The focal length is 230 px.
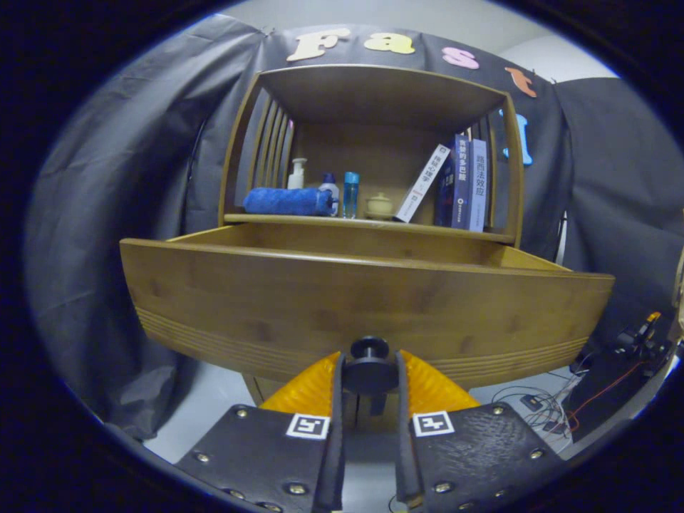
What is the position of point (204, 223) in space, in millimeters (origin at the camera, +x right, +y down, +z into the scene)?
(-481, -134, 700)

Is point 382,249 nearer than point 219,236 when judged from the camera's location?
No

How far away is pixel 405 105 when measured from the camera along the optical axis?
0.483 meters

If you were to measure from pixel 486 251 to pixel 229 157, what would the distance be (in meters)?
0.531

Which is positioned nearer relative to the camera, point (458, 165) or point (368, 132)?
point (458, 165)

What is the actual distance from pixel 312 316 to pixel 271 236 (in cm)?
34.5

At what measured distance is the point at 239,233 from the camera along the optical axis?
15.29 inches

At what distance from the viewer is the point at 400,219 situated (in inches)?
21.23

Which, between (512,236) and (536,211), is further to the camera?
(536,211)

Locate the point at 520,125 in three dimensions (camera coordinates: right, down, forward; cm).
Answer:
(72.1, -66.8, 60.6)

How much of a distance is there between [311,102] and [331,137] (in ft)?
0.592

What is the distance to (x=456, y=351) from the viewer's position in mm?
145

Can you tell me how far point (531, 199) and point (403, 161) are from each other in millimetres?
563

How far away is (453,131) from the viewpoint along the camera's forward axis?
0.596m

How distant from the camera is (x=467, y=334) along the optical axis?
0.140 metres

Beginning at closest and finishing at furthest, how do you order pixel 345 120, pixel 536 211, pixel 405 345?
pixel 405 345 < pixel 345 120 < pixel 536 211

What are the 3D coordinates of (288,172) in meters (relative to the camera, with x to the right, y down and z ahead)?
(-0.171, -0.296, 0.663)

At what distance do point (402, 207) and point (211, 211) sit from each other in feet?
2.042

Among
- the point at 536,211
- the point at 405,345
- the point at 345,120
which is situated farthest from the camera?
the point at 536,211

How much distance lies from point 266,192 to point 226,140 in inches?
20.17

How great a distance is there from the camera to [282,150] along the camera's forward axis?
0.595m

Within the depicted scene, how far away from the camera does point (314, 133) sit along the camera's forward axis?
2.205 ft

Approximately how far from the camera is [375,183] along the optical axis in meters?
0.687
